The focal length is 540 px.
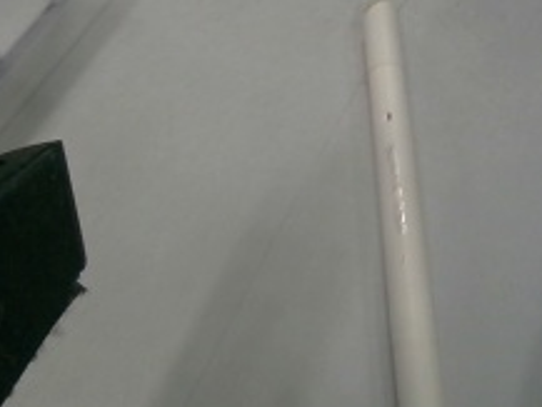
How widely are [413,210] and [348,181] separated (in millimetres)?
23

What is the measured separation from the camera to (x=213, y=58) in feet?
0.620

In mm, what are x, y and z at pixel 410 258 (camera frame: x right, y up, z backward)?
(43, -17, -162)

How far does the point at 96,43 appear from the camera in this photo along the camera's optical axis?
0.189 metres

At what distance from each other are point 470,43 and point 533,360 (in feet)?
0.374

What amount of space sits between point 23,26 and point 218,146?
0.263ft

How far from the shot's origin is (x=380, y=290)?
0.527 feet

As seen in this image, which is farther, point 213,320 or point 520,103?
point 520,103

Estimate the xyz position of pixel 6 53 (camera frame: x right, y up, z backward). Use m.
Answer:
(-0.087, 0.050, -0.186)

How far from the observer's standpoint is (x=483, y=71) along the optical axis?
192 millimetres

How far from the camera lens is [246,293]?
0.521 ft

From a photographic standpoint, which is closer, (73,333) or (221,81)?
(73,333)

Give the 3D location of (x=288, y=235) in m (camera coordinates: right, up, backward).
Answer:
(0.006, -0.010, -0.166)

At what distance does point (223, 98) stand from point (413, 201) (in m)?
0.071

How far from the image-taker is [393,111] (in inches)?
7.11

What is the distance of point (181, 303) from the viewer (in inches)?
6.19

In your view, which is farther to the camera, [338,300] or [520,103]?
[520,103]

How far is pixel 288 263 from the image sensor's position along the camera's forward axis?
163 millimetres

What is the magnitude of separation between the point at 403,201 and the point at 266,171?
1.76 inches

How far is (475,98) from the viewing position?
0.188m
